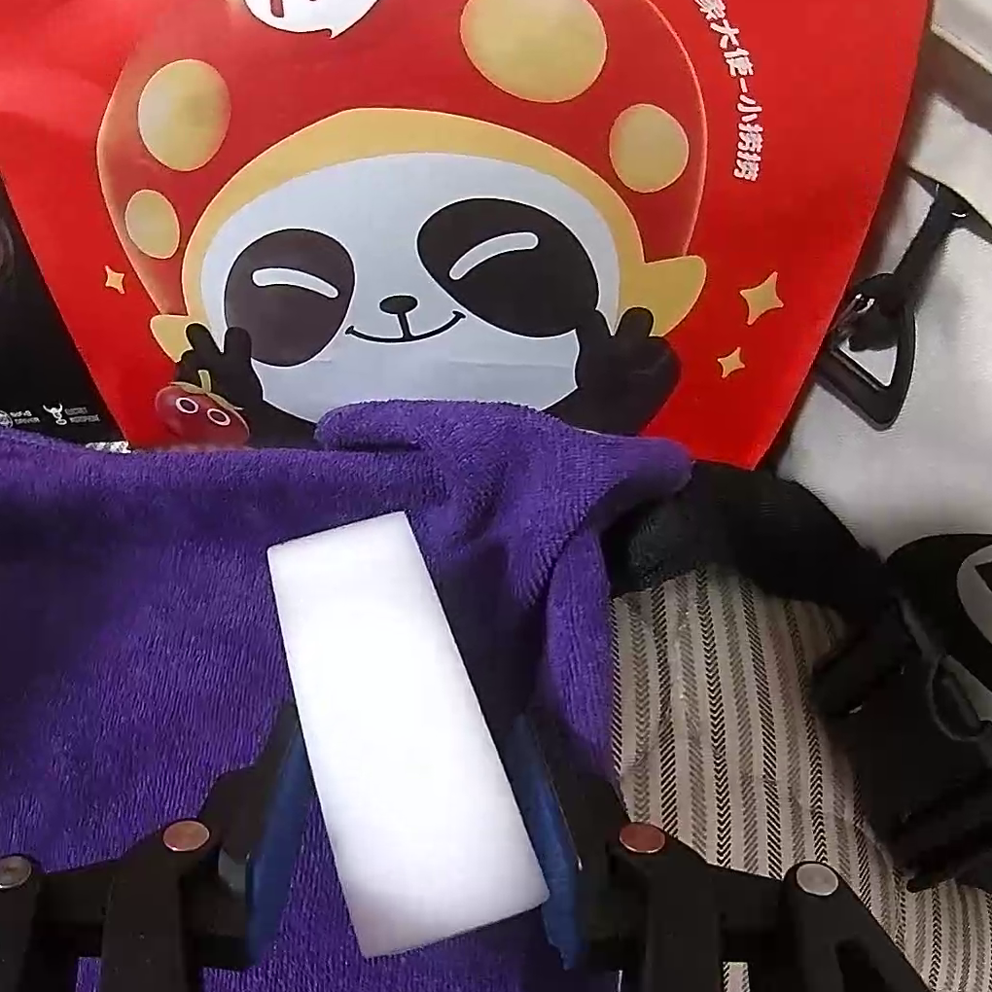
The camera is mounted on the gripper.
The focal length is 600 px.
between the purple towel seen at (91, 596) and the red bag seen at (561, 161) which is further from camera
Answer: The purple towel sits farther back.
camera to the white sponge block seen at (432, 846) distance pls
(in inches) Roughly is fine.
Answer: It's roughly 3 inches from the lens.
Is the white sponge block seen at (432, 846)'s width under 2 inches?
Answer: Yes
